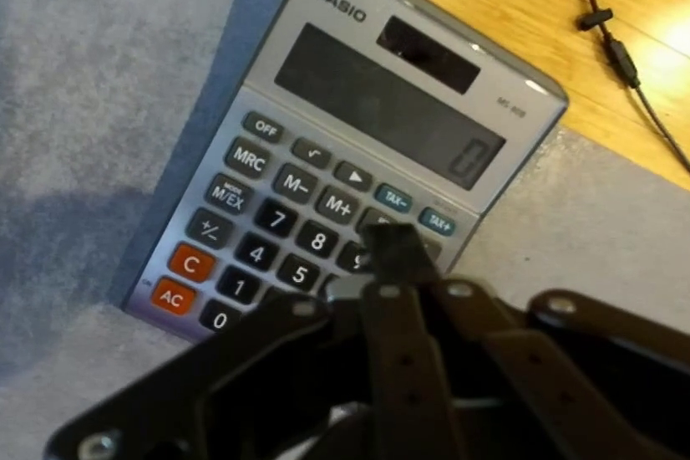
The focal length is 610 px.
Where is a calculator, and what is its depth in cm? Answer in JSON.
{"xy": [345, 161], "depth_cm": 21.8}
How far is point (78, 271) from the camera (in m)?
0.227
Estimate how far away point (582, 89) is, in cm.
111.7
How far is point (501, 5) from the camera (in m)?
1.071
